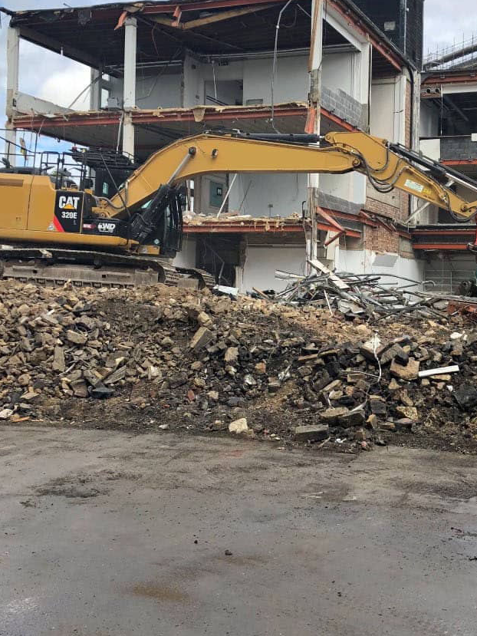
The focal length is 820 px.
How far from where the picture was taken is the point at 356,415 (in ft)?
28.0

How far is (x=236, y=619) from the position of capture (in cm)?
408

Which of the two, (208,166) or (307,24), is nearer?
(208,166)

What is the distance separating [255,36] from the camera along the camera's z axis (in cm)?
2822

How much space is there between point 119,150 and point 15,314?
53.2ft

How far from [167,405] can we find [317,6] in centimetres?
1787

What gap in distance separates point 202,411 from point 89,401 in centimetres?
158

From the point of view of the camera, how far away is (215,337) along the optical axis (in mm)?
11219

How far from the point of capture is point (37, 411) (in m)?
10.2

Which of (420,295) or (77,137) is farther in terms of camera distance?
(77,137)

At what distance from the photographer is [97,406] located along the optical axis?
10179 millimetres

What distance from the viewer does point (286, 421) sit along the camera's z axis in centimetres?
908

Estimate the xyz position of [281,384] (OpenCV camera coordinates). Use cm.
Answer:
(53, 81, 997)

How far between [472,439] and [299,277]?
35.3ft

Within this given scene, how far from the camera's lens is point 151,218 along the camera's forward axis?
1712cm

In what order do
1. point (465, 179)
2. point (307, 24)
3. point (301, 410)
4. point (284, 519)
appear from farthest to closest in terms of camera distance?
1. point (307, 24)
2. point (465, 179)
3. point (301, 410)
4. point (284, 519)

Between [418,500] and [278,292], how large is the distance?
43.1 feet

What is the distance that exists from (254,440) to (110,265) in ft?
31.7

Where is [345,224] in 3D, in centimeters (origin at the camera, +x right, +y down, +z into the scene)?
(363, -318, 2733)

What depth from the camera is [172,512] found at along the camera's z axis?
6.04 m

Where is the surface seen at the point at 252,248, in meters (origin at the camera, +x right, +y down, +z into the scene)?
(0.46, -2.24, 26.23)

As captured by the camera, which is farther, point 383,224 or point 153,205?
point 383,224

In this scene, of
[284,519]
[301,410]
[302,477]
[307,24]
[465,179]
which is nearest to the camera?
[284,519]
